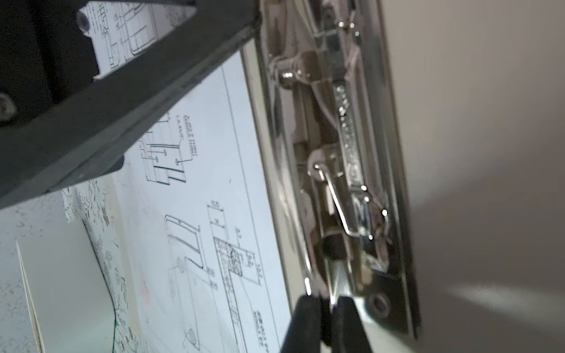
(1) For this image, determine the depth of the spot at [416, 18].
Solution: 0.066 meters
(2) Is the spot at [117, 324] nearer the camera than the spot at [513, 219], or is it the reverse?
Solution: the spot at [513, 219]
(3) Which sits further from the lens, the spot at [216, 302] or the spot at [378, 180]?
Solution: the spot at [216, 302]
